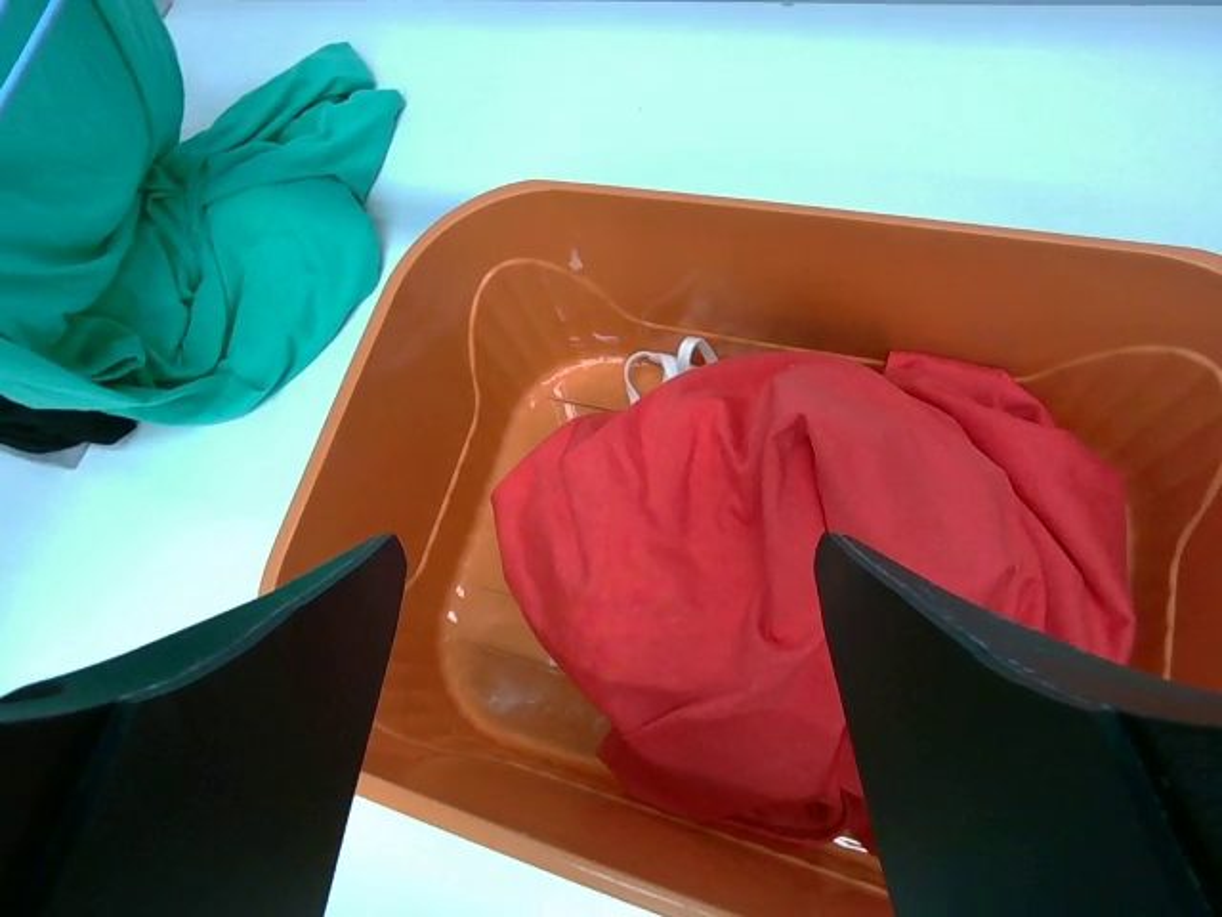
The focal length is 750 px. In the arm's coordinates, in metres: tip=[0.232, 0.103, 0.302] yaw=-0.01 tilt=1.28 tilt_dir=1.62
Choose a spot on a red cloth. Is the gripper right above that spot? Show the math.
Red cloth: pixel (659, 530)
Going straight down, the gripper lands at: (696, 670)
Error right in the image ≈ -0.012 m
Error up in the image ≈ 0.058 m
Image right, in the arm's axes = (cos(yaw), sin(yaw)) = (cos(-0.01), sin(-0.01)) = (1.000, -0.010)
Image up, in the arm's axes = (-sin(yaw), cos(yaw)) = (0.010, 1.000)
Move = error right × image right + error up × image up = -0.012 × (1.000, -0.010) + 0.058 × (0.010, 1.000) = (-0.011, 0.058) m
Target = tip + move = (0.232, 0.103) + (-0.011, 0.058) = (0.221, 0.161) m
Length of the move = √((-0.011)² + 0.058²) = 0.059 m
Lined up (within 0.02 m)? 0.059 ≥ 0.02, so no
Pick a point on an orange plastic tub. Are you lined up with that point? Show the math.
Orange plastic tub: pixel (510, 316)
Going straight down, the gripper lands at: (696, 670)
Error right in the image ≈ -0.096 m
Error up in the image ≈ 0.196 m
Image right, in the arm's axes = (cos(yaw), sin(yaw)) = (cos(-0.01), sin(-0.01)) = (1.000, -0.010)
Image up, in the arm's axes = (-sin(yaw), cos(yaw)) = (0.010, 1.000)
Move = error right × image right + error up × image up = -0.096 × (1.000, -0.010) + 0.196 × (0.010, 1.000) = (-0.094, 0.197) m
Target = tip + move = (0.232, 0.103) + (-0.094, 0.197) = (0.138, 0.300) m
Length of the move = √((-0.094)² + 0.197²) = 0.218 m
Lined up (within 0.02 m)? 0.218 ≥ 0.02, so no
